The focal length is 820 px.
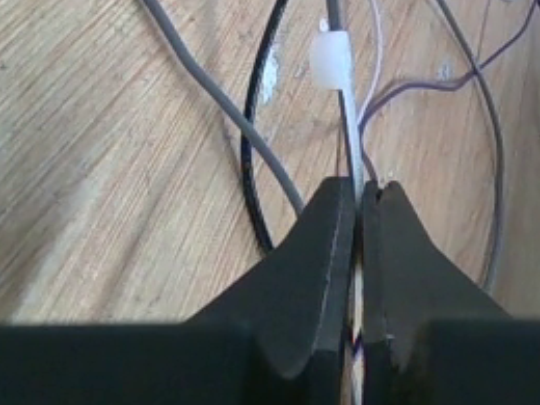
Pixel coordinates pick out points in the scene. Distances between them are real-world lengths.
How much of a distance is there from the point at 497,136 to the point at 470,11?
56mm

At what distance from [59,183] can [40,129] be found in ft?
0.035

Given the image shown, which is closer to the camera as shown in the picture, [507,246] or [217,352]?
[217,352]

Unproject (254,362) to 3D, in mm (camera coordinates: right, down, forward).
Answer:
(-1, 7, 40)

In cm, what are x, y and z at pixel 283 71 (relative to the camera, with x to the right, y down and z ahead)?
(0.4, -3.6, 22.2)

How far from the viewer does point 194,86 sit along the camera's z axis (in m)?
0.193

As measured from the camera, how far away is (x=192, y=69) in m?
0.190

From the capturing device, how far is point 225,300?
0.303 ft

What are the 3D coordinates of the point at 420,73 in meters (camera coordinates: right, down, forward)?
(0.055, -0.047, 0.293)

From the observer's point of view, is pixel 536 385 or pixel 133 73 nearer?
pixel 536 385

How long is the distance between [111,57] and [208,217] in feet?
0.141

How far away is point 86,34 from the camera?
0.551 ft

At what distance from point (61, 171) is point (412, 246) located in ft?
0.262

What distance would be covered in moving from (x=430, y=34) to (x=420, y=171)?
0.060 metres

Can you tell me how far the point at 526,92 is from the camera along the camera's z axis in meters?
0.388

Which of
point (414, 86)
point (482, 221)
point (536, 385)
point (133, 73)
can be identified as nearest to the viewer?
point (536, 385)

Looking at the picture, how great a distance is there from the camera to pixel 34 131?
6.12 inches

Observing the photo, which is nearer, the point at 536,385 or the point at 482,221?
the point at 536,385

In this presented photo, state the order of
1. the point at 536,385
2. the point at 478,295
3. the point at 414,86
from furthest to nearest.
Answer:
the point at 414,86
the point at 478,295
the point at 536,385

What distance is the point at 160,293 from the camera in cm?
17.7

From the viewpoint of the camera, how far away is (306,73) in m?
0.232

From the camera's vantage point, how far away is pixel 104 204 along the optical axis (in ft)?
0.549

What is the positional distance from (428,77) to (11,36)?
18.2 cm
